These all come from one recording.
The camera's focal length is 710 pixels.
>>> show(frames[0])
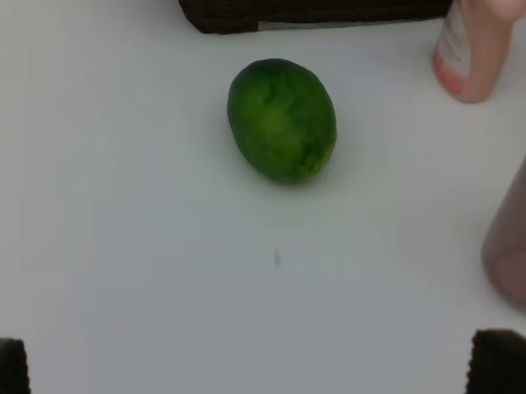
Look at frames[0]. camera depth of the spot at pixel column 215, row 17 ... 51 cm
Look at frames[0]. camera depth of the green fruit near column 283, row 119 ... 42 cm
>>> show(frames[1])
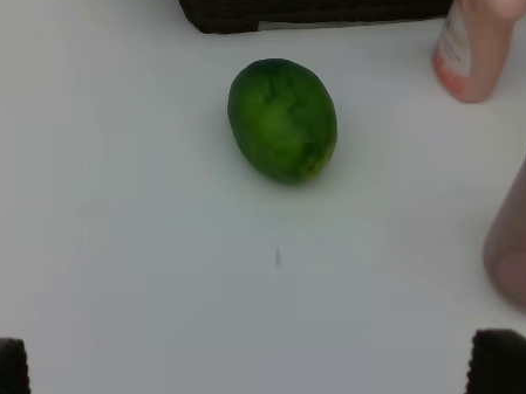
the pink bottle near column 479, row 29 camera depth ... 45 cm
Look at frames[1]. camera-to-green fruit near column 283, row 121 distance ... 42 cm
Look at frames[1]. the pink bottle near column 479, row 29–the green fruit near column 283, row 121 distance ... 14 cm
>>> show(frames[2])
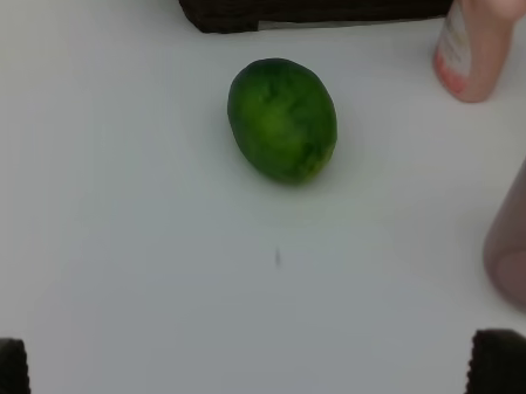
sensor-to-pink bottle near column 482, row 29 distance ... 45 cm
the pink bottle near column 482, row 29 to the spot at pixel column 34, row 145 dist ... 30 cm
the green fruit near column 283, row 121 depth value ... 42 cm
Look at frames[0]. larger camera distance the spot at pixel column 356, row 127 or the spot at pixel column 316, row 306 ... the spot at pixel column 356, row 127
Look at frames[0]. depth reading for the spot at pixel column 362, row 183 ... 46 cm
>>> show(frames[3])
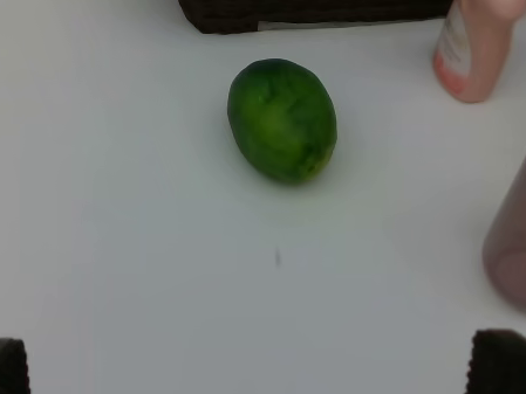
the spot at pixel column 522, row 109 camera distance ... 50 cm
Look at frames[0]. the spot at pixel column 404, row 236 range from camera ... 44 cm
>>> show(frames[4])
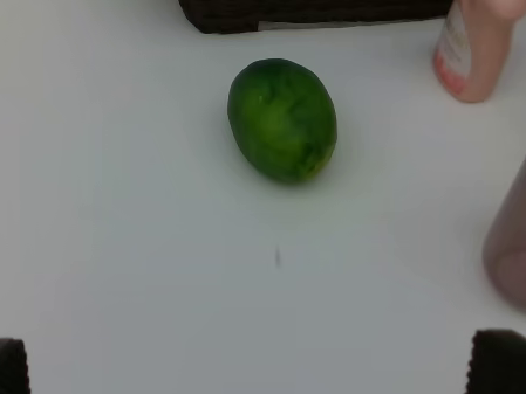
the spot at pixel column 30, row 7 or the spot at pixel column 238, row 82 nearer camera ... the spot at pixel column 238, row 82
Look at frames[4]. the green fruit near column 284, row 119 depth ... 42 cm
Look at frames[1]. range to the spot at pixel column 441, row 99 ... 50 cm
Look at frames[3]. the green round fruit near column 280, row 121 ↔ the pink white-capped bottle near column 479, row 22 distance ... 14 cm
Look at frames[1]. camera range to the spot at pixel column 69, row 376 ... 37 cm
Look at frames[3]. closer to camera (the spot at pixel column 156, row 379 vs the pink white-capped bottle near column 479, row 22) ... the spot at pixel column 156, row 379
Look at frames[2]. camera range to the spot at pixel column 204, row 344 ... 39 cm
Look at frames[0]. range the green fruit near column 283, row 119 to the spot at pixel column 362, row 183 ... 7 cm
